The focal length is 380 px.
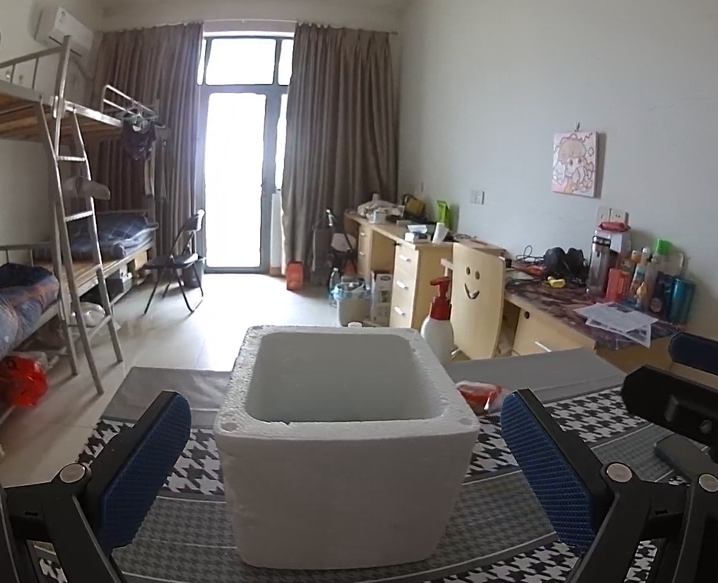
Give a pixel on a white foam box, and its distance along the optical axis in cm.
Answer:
[345, 475], 21.8 cm

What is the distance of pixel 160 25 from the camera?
2.753 meters

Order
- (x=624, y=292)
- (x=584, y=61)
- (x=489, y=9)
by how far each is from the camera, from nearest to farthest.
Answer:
(x=624, y=292)
(x=584, y=61)
(x=489, y=9)

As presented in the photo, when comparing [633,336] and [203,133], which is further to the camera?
[203,133]

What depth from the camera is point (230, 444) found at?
0.657 feet

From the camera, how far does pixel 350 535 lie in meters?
0.239

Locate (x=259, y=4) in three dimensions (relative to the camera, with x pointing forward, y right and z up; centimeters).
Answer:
(295.4, -100.4, 296.6)

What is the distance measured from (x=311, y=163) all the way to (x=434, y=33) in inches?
69.08

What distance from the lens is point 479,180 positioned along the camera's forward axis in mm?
2289

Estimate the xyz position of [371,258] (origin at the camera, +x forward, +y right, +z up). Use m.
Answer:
(2.785, 0.093, 0.243)

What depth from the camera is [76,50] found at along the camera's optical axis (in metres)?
2.208

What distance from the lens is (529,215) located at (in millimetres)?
1823

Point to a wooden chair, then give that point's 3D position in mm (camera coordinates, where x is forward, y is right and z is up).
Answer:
(477, 304), at (1320, 429, -48)

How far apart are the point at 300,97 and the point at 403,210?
160.1 centimetres

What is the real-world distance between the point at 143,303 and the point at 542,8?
3.481 metres

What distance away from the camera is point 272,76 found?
337.7 centimetres

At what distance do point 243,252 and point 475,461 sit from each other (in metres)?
3.711

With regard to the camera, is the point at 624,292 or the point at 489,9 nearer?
the point at 624,292

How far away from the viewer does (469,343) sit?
1.404 meters
